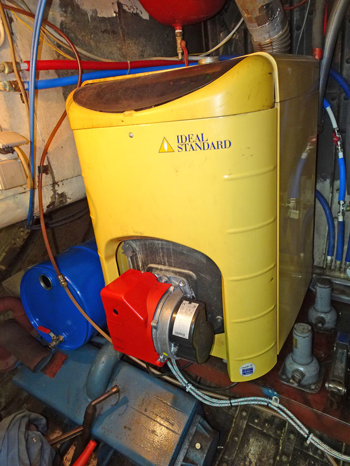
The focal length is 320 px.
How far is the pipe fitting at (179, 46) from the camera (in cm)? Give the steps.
Edge pixels: (178, 27), (181, 60)
Real size ≈ 12.8 cm
Size in the image = √((181 - 178)² + (60 - 27)²) = 33 px
Depth = focal length · real size / size in the image = 320 · 12.8 / 33 = 124.1 cm
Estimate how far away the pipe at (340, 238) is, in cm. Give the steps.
Edge pixels: (341, 220), (339, 261)
Real size ≈ 16.8 cm
Size in the image = √((341 - 339)² + (261 - 220)²) = 41 px
Depth = focal length · real size / size in the image = 320 · 16.8 / 41 = 131.1 cm
